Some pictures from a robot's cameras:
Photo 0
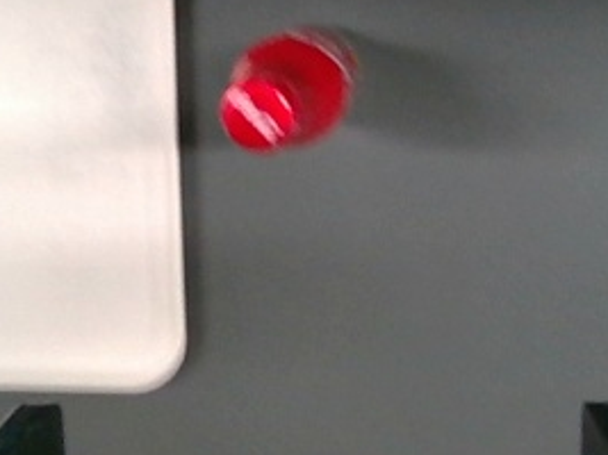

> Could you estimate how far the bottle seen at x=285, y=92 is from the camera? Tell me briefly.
Its depth is about 13 in.
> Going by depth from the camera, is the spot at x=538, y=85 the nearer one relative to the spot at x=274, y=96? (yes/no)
no
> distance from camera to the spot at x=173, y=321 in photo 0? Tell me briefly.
Looks like 21 in.
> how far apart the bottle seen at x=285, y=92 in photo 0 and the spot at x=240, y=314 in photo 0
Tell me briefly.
Looks like 9 in.
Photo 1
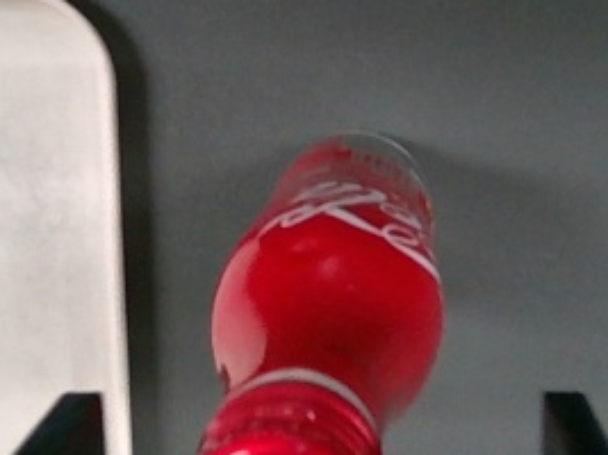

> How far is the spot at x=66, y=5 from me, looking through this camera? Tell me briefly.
Estimated at 11 in.
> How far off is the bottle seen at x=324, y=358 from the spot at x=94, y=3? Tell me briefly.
Around 7 in, point to point.
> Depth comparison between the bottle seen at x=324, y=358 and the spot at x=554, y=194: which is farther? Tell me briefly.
the spot at x=554, y=194
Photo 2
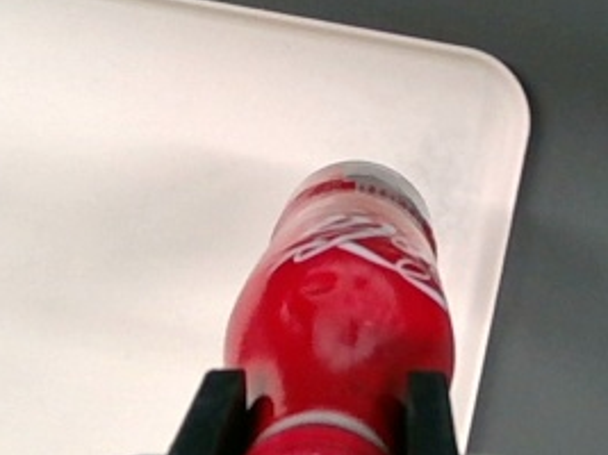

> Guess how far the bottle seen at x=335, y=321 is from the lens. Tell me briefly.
Its depth is about 6 in.
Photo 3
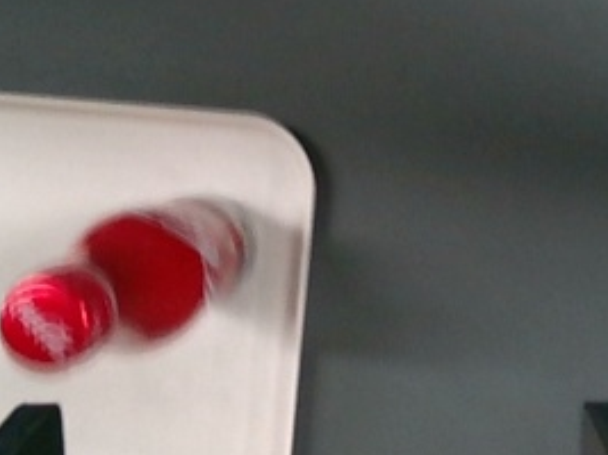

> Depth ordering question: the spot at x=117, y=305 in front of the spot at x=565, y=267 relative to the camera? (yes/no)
yes
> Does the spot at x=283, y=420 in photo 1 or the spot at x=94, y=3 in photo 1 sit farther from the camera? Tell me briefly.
The more distant is the spot at x=94, y=3 in photo 1.
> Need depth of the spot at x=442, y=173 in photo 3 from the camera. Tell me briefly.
About 17 in.
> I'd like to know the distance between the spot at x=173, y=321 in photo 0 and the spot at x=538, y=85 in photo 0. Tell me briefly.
About 10 in.
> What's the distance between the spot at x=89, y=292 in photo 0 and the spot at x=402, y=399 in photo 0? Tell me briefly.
Looks like 8 in.
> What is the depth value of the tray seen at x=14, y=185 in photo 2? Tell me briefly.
Around 18 in.
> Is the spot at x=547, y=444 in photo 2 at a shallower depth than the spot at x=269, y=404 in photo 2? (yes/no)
no
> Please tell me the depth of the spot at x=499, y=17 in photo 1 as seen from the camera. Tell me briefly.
Around 11 in.
